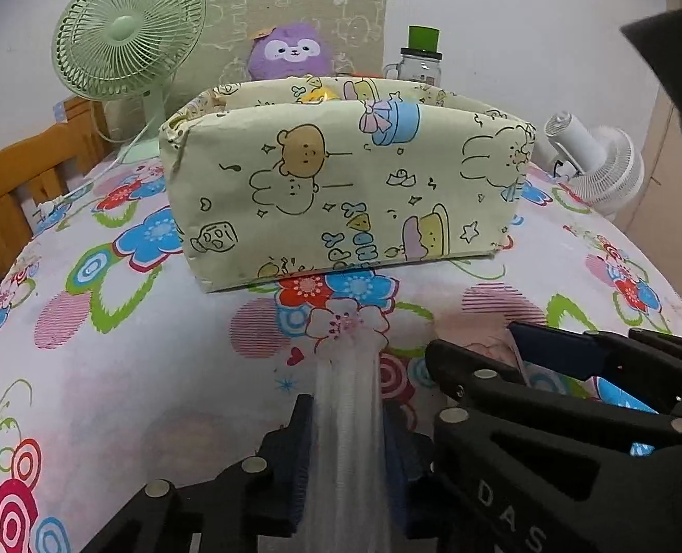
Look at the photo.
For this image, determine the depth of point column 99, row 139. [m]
Approximately 0.449m.
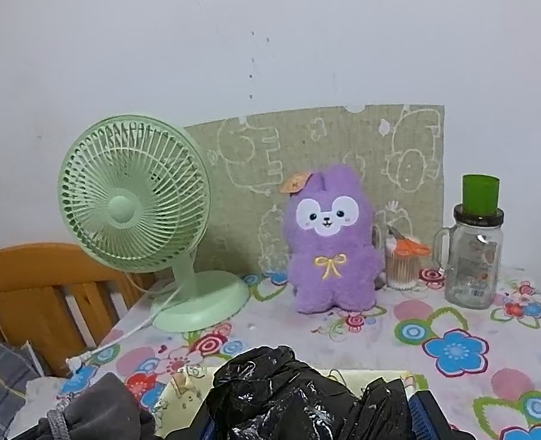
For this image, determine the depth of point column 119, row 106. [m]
Approximately 0.627m.
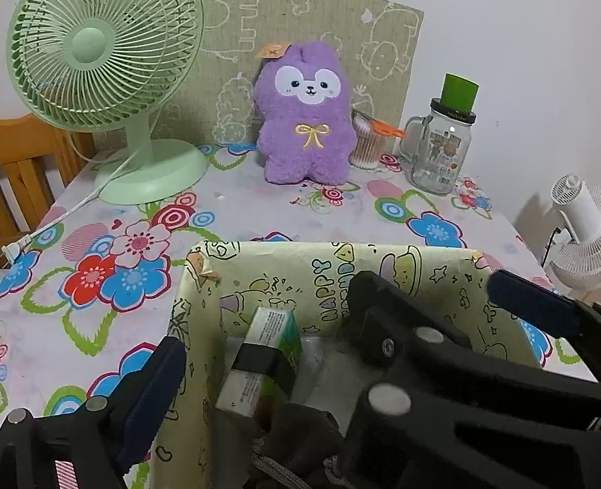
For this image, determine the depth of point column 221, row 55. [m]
Approximately 0.404m.
